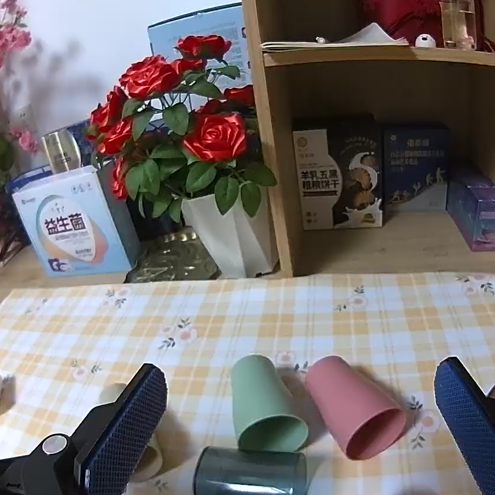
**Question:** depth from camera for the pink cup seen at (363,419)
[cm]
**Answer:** 30.3 cm.

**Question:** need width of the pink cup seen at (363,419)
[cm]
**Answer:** 6.1 cm.

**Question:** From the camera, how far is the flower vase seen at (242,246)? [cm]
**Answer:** 60.4 cm.

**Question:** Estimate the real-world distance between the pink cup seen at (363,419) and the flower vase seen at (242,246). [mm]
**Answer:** 379 mm.

